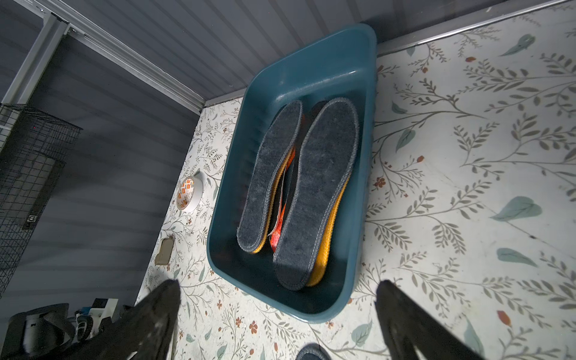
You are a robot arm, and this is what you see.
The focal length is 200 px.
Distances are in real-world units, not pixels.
* **Distance (the spot at pixel <362, 322>, the spot at pixel <102, 195>):** 28 inches
* **straight-line distance the spot at pixel <148, 24> to the spot at pixel <248, 184>:** 17 inches
* **farther target (the spot at pixel <370, 76>, the spot at pixel <102, 195>):** the spot at pixel <102, 195>
* **distance camera to the spot at pixel <148, 24>:** 18 inches
* **measured depth of the spot at pixel <232, 194>:** 15 inches
